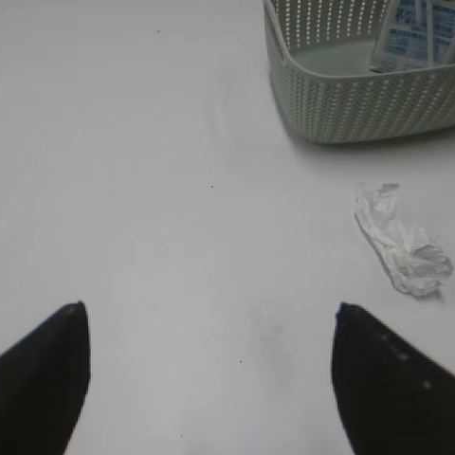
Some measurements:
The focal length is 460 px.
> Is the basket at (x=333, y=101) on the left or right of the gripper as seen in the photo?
Right
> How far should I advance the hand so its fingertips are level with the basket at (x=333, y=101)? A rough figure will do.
About 10 inches
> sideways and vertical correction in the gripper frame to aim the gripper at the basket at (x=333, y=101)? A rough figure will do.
Right: 4 inches and up: 1 inch
